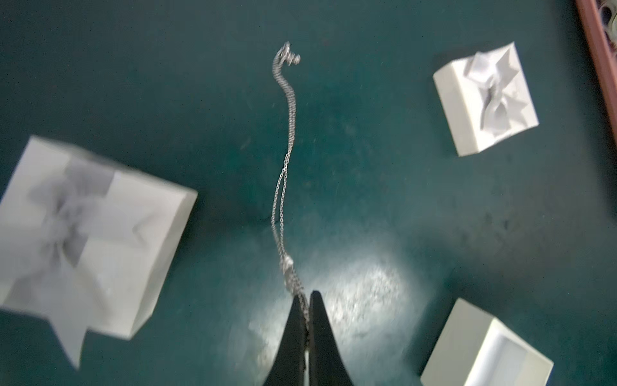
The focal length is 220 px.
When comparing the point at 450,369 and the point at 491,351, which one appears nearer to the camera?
the point at 450,369

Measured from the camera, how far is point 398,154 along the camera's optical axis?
0.608ft

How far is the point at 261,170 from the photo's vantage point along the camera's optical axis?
0.161 m

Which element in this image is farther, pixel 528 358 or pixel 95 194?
pixel 528 358

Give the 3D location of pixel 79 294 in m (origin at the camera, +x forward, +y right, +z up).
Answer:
(0.105, -0.111, -0.050)

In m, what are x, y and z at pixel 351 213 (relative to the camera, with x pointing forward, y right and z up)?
(0.174, 0.036, -0.021)

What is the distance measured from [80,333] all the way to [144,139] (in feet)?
0.344

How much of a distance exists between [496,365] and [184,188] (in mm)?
305

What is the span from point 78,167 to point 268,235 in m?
0.110

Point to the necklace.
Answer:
[283, 174]

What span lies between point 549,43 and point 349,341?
13.65 inches

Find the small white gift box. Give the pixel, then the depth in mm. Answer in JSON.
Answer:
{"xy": [90, 234], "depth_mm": 109}

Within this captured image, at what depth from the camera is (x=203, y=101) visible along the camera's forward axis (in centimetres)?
15.4

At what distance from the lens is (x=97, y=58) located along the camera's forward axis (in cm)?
14.2

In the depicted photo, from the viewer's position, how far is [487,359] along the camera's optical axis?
0.643 ft

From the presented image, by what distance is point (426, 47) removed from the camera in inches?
7.74

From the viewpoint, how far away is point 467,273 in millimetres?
196

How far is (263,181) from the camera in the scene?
16.1cm
